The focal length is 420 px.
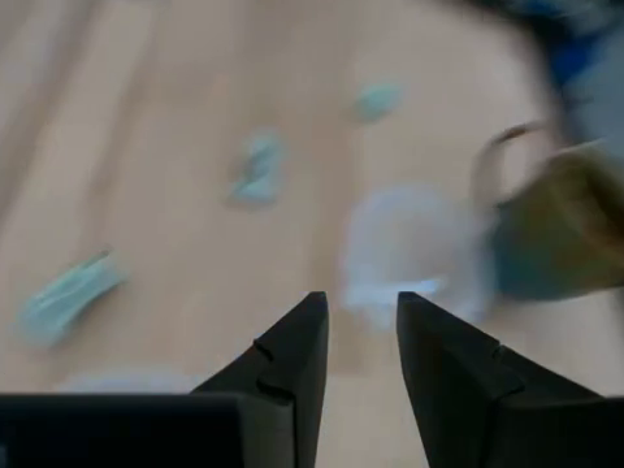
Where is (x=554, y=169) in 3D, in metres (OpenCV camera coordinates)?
(0.170, -0.045, 0.288)

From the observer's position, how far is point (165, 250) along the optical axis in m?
0.266

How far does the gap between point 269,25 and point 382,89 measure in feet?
0.429

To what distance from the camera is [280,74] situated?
15.26 inches

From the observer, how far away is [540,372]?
0.063 meters

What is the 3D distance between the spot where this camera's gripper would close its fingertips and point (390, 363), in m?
0.191

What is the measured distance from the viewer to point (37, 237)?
0.243 metres

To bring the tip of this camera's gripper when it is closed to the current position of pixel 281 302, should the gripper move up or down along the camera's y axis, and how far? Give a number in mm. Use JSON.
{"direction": "down", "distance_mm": 26}

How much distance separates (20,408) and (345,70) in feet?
1.430

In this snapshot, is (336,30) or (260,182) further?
(336,30)

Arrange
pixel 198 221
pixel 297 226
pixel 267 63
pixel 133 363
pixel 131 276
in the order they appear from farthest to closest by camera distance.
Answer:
1. pixel 267 63
2. pixel 297 226
3. pixel 198 221
4. pixel 131 276
5. pixel 133 363

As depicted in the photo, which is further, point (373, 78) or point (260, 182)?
point (373, 78)

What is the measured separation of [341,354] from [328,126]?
203 mm

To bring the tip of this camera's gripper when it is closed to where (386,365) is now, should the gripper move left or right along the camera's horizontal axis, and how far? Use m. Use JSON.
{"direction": "right", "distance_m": 0.037}

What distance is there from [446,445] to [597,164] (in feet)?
1.044

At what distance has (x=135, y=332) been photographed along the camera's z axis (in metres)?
0.236

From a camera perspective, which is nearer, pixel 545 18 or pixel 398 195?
pixel 398 195

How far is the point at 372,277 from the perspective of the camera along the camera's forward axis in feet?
1.007

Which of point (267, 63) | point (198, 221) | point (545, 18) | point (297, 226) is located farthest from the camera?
point (545, 18)

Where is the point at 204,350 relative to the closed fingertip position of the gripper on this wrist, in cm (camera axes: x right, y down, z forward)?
(-7.6, 4.8, 13.5)

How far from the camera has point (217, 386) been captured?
0.198ft

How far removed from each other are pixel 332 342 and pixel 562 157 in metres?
0.206

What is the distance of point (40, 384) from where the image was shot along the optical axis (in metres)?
0.209

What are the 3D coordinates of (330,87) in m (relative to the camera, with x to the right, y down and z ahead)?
(0.018, -0.141, 0.404)

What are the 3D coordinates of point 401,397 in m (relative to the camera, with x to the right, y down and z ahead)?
(0.059, 0.108, 0.273)

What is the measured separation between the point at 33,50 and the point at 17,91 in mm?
43

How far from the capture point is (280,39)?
41.4cm
